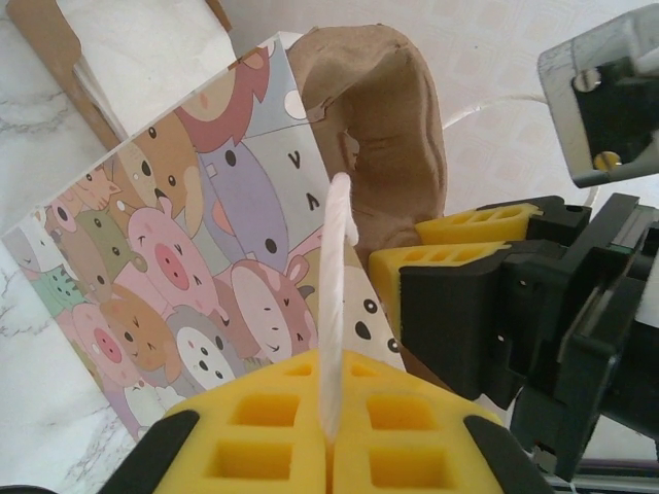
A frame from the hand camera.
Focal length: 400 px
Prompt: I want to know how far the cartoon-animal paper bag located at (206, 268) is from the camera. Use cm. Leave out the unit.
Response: 18.2

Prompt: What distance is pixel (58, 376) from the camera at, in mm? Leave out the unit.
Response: 285

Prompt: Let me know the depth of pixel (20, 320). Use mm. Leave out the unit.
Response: 275

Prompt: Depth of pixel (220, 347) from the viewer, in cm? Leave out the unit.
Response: 20.3

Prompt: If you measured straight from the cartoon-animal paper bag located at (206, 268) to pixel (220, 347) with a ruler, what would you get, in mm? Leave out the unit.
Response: 46

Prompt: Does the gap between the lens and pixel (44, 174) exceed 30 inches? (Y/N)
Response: N

